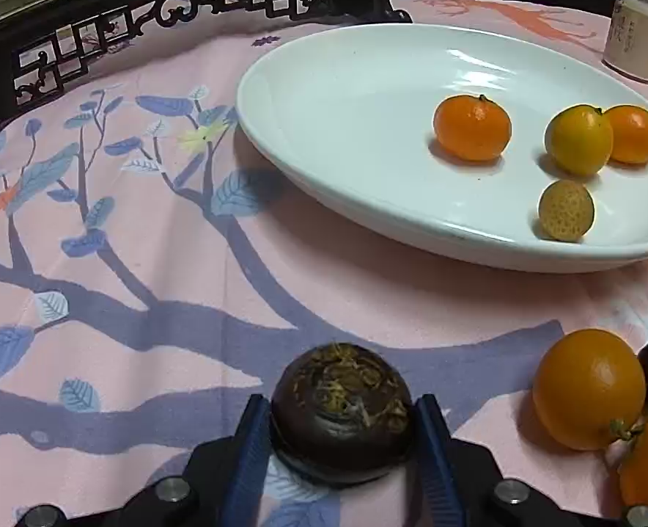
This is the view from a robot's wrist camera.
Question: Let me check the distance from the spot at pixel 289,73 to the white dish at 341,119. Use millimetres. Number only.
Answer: 45

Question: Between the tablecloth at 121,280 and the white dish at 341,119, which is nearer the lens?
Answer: tablecloth

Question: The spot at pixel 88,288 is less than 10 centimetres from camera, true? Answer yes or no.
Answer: no

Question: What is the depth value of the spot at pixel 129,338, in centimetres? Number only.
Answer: 15.2

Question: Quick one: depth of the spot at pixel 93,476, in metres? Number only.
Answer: 0.116

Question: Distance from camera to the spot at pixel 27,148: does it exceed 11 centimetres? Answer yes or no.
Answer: yes

